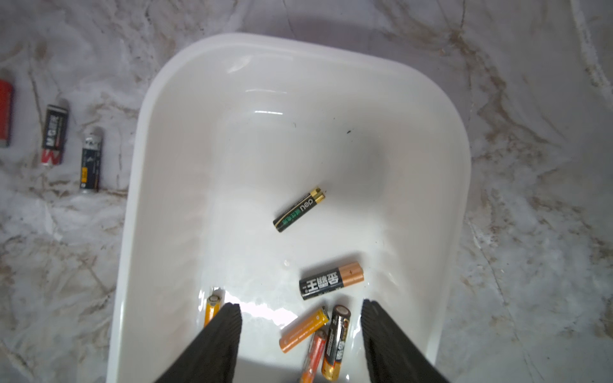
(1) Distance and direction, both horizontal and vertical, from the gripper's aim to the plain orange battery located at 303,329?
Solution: 0.0 centimetres to the right and 7.8 centimetres down
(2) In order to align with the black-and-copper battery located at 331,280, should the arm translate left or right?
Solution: right
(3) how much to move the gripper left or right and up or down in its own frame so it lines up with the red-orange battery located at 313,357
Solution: 0.8 centimetres to the right and 9.6 centimetres down
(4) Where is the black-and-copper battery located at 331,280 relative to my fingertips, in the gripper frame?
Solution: 2.1 centimetres to the right, 4.3 centimetres down and 5.6 centimetres forward
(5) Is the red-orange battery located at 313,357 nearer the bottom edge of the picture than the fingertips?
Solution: yes
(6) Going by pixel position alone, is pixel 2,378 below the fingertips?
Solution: yes
